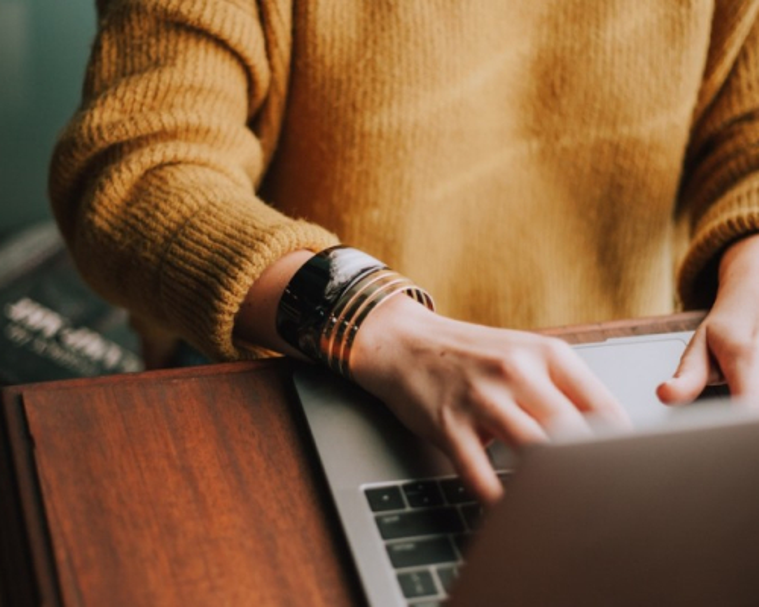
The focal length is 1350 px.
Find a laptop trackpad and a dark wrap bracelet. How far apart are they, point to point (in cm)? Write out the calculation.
Laptop trackpad: at (629, 377), depth ≈ 66.8 cm
Dark wrap bracelet: at (319, 295), depth ≈ 65.9 cm
Offset across the image ≈ 15.8 cm
Depth offset = 66.8 − 65.9 = 0.9 cm
Straight-line distance = √(offset across the image² + depth offset²) = √(15.8² + 0.9²) = 15.8 cm
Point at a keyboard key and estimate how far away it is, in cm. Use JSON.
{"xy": [419, 522], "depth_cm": 57.3}
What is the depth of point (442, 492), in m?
0.588
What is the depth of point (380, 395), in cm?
63.1
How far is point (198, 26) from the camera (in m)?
0.755
